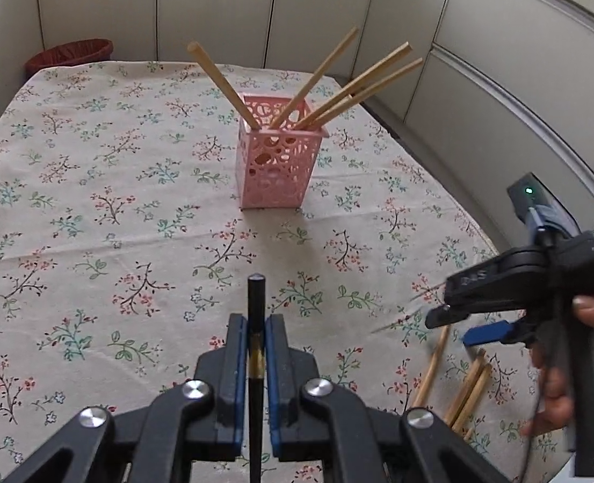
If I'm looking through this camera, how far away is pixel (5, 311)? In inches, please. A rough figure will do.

Its depth is about 8 inches.

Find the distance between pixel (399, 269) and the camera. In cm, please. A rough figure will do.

The camera is 33 centimeters from pixel (399, 269).

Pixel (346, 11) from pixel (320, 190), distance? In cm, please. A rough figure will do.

roughly 108 centimeters

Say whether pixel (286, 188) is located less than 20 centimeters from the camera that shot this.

no

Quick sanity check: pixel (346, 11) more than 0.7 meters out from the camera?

yes

